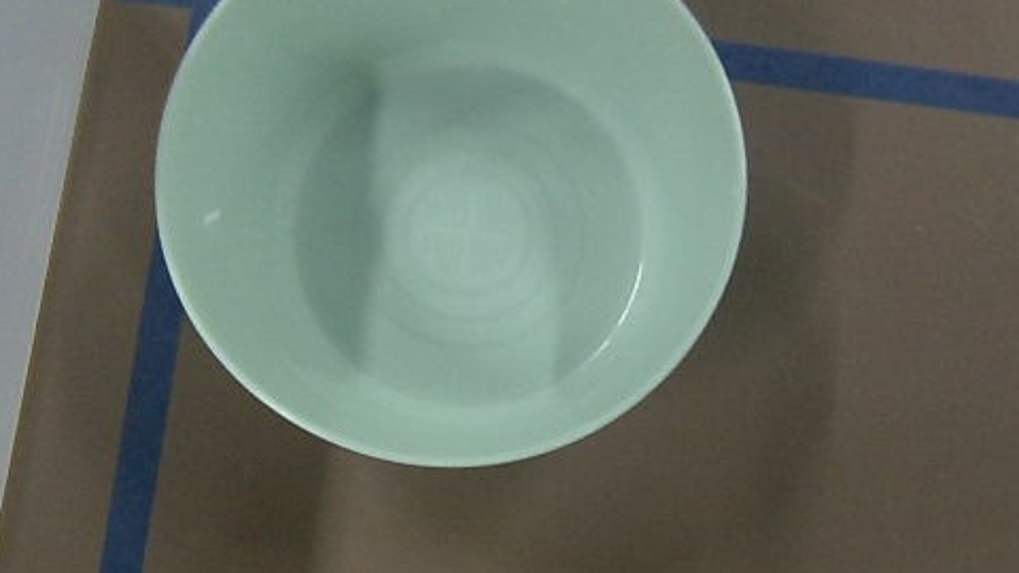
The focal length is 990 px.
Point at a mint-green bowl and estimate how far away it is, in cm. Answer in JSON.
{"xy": [451, 162], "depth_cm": 24.3}
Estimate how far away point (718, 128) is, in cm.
20.8
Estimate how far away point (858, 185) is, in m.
0.25
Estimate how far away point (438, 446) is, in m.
0.21
